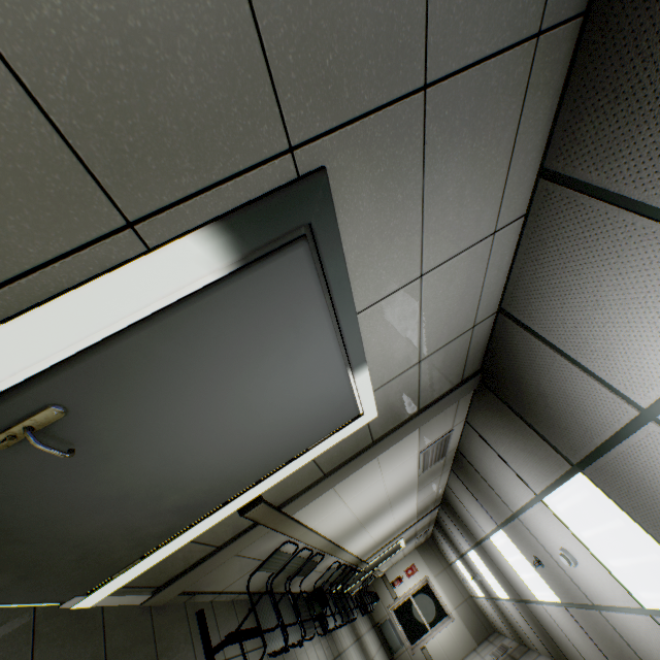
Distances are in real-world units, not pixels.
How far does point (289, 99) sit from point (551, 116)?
4.02ft

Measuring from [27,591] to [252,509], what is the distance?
118 centimetres

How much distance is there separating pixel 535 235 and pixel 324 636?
736 centimetres

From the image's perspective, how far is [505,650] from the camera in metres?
8.23

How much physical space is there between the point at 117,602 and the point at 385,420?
2.24 m

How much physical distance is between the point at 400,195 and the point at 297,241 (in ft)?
1.50

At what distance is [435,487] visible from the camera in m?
5.95

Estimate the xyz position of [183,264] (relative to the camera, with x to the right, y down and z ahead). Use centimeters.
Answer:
(-44, -20, 98)

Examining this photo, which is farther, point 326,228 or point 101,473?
point 101,473

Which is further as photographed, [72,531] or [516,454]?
[516,454]

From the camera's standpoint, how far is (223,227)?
974mm

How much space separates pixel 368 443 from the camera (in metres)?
2.81

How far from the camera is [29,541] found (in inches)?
56.0

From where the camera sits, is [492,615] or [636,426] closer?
[636,426]

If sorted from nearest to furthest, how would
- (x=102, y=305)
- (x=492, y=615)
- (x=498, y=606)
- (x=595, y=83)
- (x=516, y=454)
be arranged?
(x=102, y=305)
(x=595, y=83)
(x=516, y=454)
(x=498, y=606)
(x=492, y=615)

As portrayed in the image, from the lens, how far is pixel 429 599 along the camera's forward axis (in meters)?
11.4

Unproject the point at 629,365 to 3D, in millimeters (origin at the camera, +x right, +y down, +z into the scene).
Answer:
(1543, 183, 1700)

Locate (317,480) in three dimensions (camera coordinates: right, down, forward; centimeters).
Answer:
(-11, 124, 273)

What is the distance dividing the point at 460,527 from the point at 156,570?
676 centimetres

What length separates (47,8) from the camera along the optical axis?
59 cm

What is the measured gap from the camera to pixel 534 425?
8.91 ft

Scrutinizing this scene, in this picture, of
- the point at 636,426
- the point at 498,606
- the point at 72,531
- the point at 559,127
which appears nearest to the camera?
the point at 559,127

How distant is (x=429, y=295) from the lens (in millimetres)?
1823
